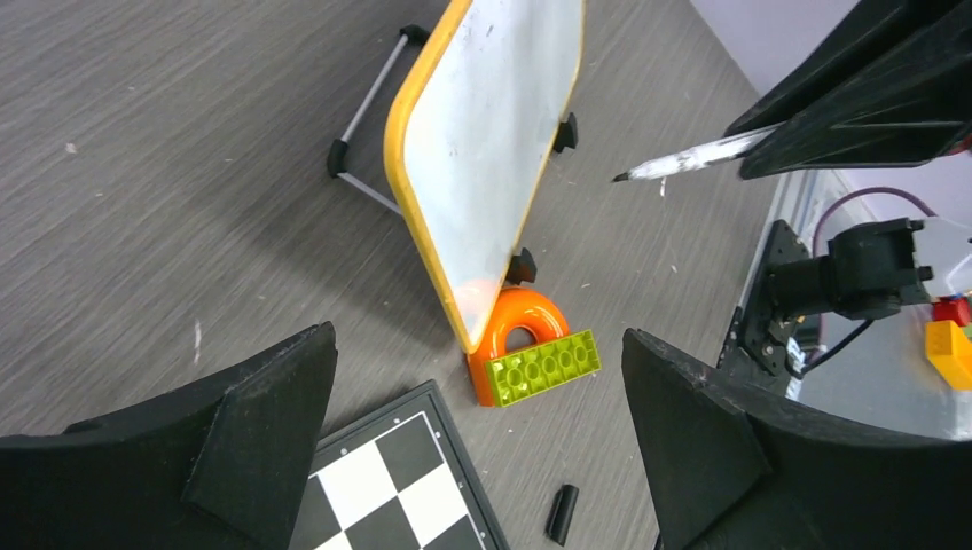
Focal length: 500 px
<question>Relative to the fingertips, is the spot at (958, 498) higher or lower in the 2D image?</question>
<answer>In the 2D image, the spot at (958, 498) appears lower than the fingertips.</answer>
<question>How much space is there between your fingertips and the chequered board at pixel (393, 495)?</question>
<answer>18.8 cm away.</answer>
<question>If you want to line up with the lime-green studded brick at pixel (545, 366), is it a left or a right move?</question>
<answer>Right, judging by the image.</answer>
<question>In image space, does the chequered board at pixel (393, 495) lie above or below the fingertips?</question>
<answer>In the picture, the chequered board at pixel (393, 495) is below the fingertips.</answer>
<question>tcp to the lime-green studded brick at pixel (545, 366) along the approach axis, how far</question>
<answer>10.1 cm in the pointing direction.</answer>
